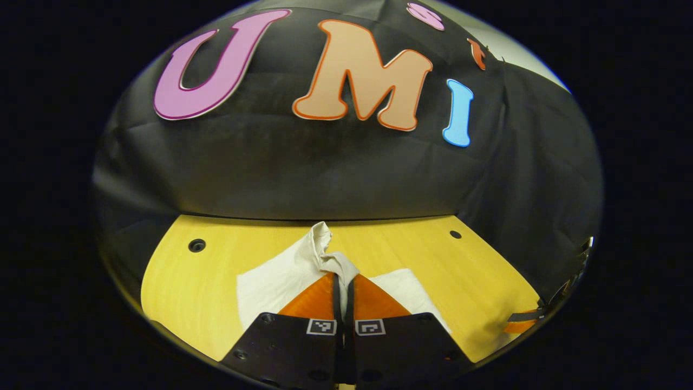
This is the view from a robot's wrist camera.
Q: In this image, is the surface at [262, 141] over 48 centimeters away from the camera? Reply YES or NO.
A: NO.
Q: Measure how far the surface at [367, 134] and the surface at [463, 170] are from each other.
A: 44.3 centimeters.
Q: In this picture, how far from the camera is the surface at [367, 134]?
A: 36.6 centimeters.
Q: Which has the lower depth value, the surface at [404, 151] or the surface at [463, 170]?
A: The surface at [404, 151].
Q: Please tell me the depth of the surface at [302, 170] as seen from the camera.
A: 37.8 centimeters.
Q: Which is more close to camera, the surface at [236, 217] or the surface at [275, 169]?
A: The surface at [275, 169].
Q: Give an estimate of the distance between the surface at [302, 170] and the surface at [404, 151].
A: 26.4 centimeters.
